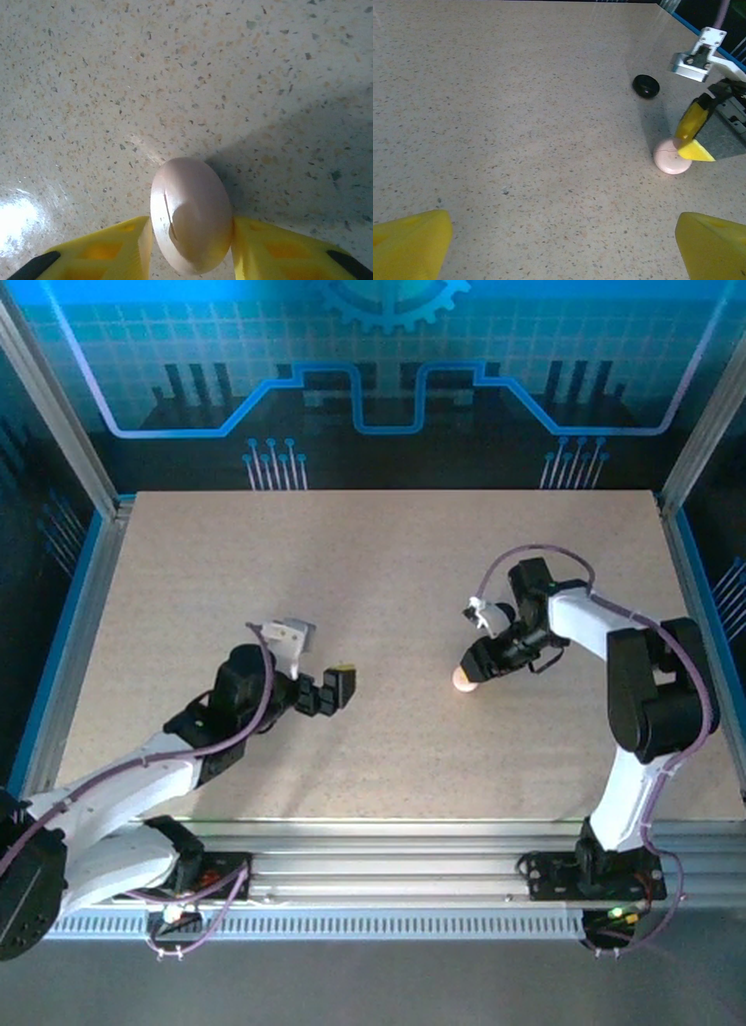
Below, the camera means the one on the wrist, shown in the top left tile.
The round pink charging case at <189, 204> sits 1.2 centimeters from the gripper's fingertips.
